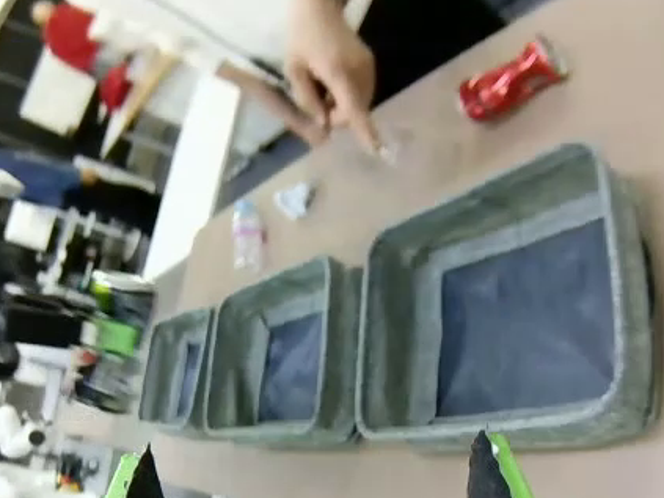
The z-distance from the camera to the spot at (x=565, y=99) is 56.9 centimeters.
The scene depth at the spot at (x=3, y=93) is 588.5 centimeters.
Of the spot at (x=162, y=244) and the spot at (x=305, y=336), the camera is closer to the spot at (x=305, y=336).
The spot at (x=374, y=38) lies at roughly 89.1 centimeters from the camera.
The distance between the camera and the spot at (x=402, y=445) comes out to 60.0 centimeters.
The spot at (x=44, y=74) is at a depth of 595.1 centimeters.
